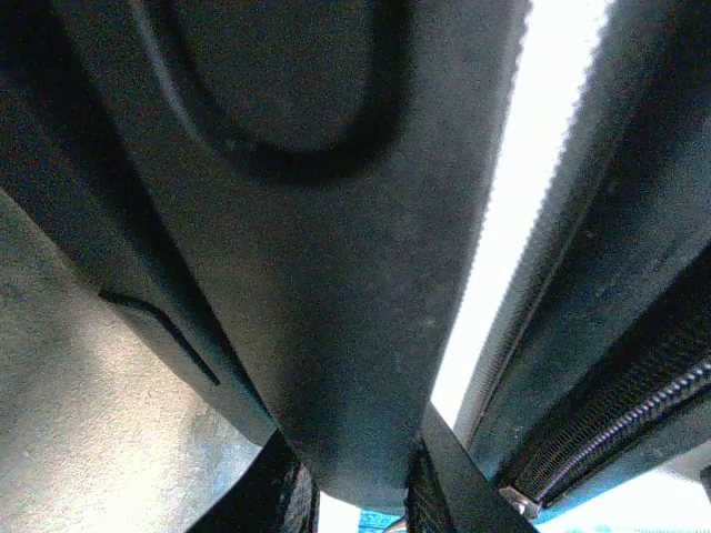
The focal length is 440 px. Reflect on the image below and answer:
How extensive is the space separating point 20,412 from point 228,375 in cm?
3.7

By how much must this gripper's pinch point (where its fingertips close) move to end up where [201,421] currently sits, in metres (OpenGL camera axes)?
(-0.052, -0.017, -0.046)

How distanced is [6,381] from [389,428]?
2.56 inches

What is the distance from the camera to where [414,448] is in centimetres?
7.1

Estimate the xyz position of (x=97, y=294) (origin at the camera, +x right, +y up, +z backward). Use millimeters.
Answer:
(-56, -6, -92)

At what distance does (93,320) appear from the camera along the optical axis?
0.300ft

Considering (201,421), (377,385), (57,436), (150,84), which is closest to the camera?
(150,84)

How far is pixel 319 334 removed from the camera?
0.053m

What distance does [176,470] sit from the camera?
0.420ft

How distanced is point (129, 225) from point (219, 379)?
49mm

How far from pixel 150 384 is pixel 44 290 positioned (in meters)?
0.043

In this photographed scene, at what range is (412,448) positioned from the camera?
0.231 ft

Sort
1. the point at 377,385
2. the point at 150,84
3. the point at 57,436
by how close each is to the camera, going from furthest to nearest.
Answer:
1. the point at 57,436
2. the point at 377,385
3. the point at 150,84

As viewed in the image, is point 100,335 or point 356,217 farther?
point 100,335

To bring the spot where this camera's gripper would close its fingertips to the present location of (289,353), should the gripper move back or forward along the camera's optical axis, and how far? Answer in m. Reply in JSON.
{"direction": "back", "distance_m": 0.038}

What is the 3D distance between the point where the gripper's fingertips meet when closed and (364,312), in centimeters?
5.4

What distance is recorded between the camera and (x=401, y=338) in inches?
2.00

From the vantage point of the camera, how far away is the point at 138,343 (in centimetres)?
10.7

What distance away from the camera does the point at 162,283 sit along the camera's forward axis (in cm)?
7.1

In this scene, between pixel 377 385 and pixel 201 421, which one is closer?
pixel 377 385

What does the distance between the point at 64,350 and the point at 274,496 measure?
0.175 ft

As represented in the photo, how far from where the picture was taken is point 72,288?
0.086m

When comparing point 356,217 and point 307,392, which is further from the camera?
point 307,392

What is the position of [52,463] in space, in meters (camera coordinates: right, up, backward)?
(-0.059, -0.038, -0.083)

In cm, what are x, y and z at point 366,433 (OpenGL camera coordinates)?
(0.1, -2.6, -6.9)
